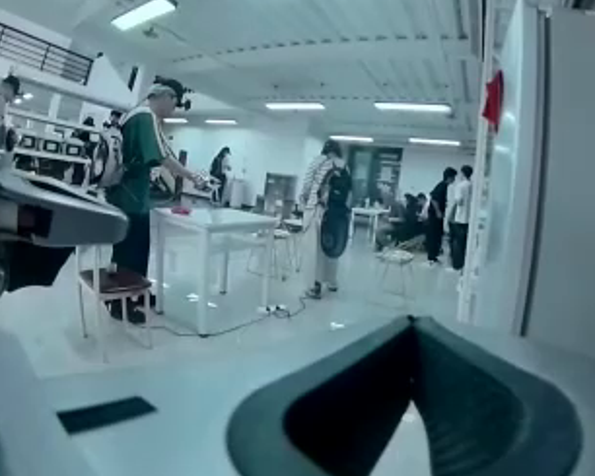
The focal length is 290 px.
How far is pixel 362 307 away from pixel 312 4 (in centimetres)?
310.1

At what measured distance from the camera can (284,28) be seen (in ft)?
10.109

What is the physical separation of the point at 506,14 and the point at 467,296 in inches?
46.00

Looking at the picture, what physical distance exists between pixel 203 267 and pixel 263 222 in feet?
2.112

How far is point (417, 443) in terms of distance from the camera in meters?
1.176

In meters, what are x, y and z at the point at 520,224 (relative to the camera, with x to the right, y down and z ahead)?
(0.341, -0.007, 0.369)

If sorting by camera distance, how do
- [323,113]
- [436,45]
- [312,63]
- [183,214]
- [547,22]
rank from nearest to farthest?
[547,22]
[183,214]
[436,45]
[312,63]
[323,113]

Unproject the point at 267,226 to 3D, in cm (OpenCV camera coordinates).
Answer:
(-24.9, -9.4, 255.8)

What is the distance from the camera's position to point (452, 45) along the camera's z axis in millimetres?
2441

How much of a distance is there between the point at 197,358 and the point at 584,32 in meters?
2.173

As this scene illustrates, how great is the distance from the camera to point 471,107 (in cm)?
319.2

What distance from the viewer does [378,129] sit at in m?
3.906

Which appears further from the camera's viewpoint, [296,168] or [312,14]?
[296,168]

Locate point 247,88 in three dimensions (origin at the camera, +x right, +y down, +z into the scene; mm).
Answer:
(-938, -2363, 4608)

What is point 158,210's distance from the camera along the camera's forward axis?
225.2cm

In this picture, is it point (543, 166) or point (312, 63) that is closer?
point (543, 166)

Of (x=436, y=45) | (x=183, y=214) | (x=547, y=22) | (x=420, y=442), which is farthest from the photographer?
(x=436, y=45)

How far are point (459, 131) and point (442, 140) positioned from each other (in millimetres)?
295

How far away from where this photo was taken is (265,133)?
456.6cm

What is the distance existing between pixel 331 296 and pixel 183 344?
5.106ft

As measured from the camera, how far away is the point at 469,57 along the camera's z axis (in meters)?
2.378

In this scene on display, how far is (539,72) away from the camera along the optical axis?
315 mm

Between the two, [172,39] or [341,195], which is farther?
[172,39]
